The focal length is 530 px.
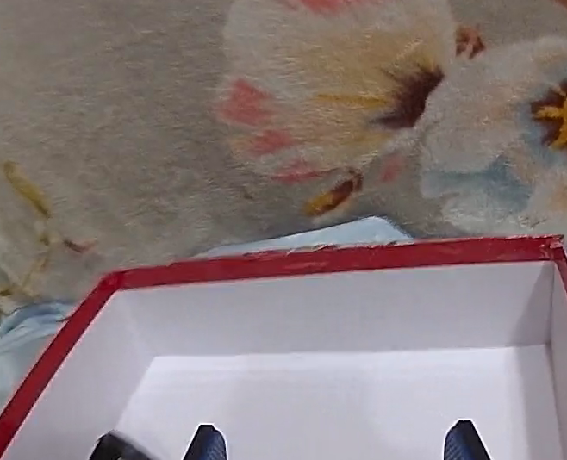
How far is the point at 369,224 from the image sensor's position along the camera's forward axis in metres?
0.407

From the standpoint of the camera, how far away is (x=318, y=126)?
1.246ft

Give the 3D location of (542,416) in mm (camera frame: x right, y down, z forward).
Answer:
(155, 109, 280)

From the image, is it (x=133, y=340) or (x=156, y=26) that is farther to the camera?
(x=133, y=340)

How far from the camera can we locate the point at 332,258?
0.338 metres

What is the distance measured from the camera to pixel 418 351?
0.356 metres

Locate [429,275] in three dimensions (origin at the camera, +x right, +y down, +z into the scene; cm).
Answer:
(9.0, 2.7, 32.2)

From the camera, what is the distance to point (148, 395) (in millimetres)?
396

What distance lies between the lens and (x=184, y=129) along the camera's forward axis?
406 mm

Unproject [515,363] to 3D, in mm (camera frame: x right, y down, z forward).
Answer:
(153, 86, 322)

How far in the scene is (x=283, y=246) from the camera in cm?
41.6

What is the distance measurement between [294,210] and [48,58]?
239 mm

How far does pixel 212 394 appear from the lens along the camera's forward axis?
1.243 ft

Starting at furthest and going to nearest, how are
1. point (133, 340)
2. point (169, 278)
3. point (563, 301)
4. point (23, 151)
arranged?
point (23, 151), point (133, 340), point (169, 278), point (563, 301)

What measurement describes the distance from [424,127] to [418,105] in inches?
0.72

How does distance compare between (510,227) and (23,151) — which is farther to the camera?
(23,151)

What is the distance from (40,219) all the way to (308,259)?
0.302 metres

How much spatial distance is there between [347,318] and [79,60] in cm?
28.2

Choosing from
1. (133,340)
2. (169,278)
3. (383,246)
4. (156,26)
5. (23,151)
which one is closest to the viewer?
(383,246)

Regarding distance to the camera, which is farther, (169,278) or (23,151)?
(23,151)

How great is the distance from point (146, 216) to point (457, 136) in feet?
0.896

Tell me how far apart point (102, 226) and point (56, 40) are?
0.183m

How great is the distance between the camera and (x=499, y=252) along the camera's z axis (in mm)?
301
